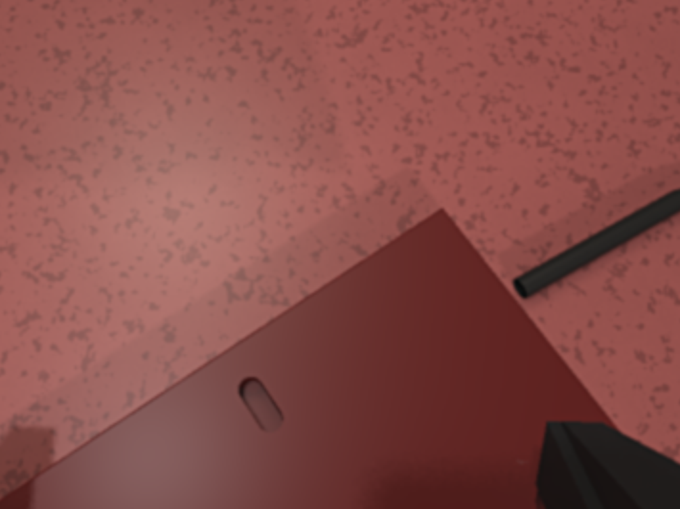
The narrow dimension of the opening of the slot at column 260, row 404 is 0.006 meters.
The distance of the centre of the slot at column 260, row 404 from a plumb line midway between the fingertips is 0.011 meters.
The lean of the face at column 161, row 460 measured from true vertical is 90 deg.
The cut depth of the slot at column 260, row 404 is 0.006 meters.
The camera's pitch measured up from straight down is 18 deg.
